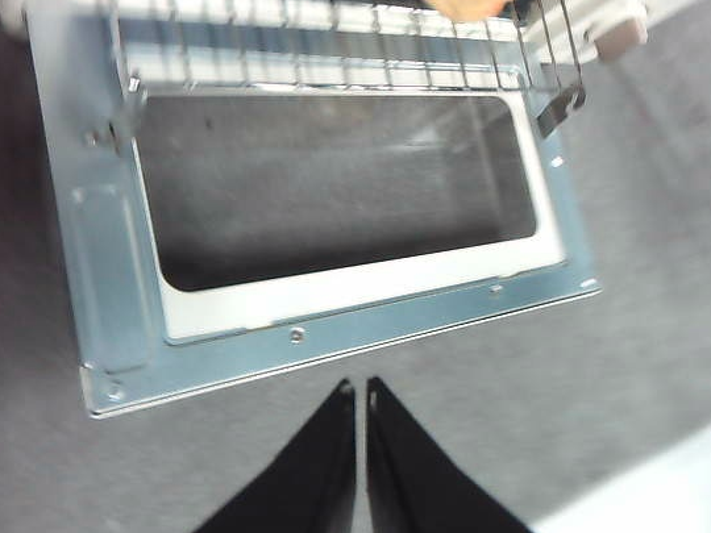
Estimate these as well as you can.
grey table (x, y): (668, 294)
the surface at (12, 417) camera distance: 0.243m
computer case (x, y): No computer case visible
